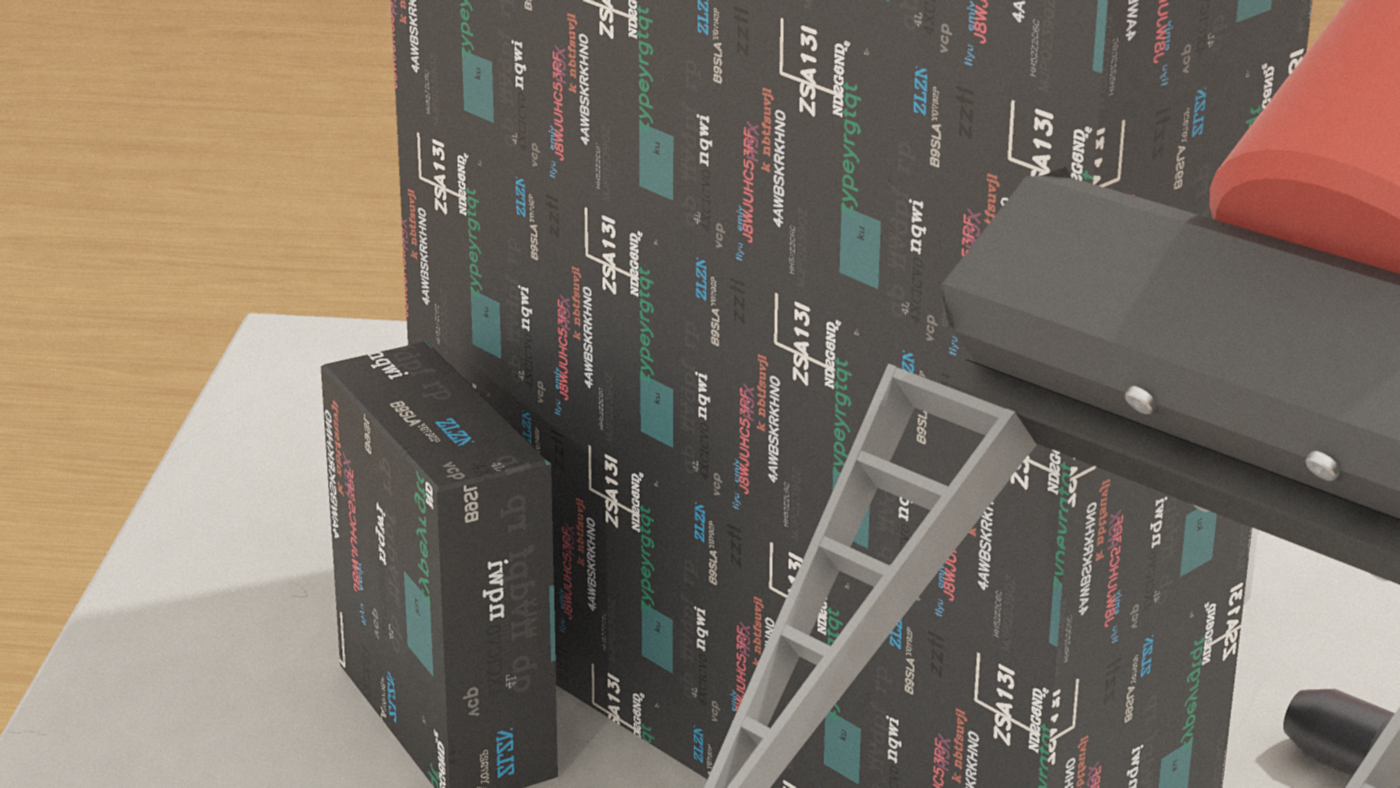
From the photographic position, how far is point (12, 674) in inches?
80.36

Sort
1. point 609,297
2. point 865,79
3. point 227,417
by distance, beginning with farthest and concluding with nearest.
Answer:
point 227,417
point 609,297
point 865,79

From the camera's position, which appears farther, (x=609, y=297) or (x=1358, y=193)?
(x=609, y=297)

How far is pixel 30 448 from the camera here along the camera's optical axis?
2353 millimetres

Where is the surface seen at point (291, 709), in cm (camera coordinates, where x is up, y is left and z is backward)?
(-7.4, 9.6, -64.4)

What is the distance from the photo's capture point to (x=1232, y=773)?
2.046 feet

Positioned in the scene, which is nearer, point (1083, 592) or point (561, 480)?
point (1083, 592)

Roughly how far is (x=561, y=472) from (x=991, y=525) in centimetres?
13.3

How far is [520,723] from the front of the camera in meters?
0.608

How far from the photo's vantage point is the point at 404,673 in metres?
0.617

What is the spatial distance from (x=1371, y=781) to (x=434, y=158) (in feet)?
1.030

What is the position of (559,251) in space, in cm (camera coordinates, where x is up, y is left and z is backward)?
(3.1, 3.1, -59.7)

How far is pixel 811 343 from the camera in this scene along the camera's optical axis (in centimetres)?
54.4

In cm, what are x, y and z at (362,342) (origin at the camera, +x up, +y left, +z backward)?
(1.5, 10.1, -81.7)

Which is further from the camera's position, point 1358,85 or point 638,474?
point 638,474

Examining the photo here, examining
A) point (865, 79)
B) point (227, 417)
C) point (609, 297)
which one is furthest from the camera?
point (227, 417)

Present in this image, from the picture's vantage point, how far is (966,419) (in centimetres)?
44.7

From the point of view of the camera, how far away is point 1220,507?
411 millimetres

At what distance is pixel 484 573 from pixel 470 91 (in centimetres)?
10.6

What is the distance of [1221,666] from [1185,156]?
0.412ft

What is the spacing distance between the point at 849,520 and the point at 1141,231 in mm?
67

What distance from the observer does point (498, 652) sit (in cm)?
59.6

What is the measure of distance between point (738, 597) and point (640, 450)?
0.039 m
